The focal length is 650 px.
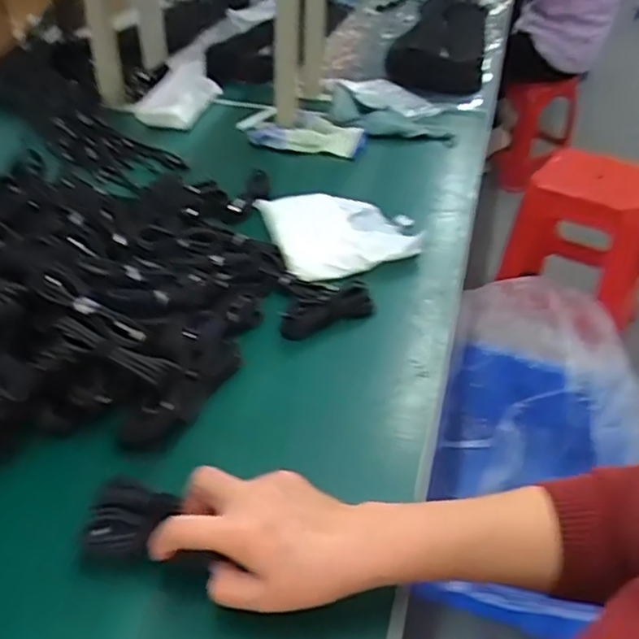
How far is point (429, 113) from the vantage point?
50.18 inches

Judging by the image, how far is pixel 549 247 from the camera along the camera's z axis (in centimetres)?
207.2

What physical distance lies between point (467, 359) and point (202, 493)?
1213 millimetres

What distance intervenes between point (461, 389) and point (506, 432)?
0.208 m

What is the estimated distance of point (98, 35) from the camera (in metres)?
1.089

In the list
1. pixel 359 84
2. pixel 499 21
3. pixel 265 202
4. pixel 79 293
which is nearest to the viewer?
pixel 79 293

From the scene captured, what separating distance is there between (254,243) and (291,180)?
14.57 inches

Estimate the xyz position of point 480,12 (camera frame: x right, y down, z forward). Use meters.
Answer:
(0.480, -0.917, 1.934)

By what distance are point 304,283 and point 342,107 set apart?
0.562m

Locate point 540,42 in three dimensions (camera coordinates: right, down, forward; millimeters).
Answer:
(720, -903, 2111)

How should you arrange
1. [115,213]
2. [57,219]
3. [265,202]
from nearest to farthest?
[57,219] → [115,213] → [265,202]

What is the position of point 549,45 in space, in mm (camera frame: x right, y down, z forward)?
(759, -901, 2132)

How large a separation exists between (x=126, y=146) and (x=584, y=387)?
1129 mm

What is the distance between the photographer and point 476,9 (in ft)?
6.209

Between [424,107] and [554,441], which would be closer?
[424,107]

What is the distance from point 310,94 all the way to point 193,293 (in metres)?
0.783

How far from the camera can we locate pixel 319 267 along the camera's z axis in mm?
770

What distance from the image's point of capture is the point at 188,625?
450 mm

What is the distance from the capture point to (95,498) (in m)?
0.483

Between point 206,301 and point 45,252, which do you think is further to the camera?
point 206,301

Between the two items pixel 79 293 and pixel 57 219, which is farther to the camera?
pixel 57 219

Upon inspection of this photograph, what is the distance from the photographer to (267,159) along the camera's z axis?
1.105 m

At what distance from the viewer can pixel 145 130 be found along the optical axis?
1.089 m
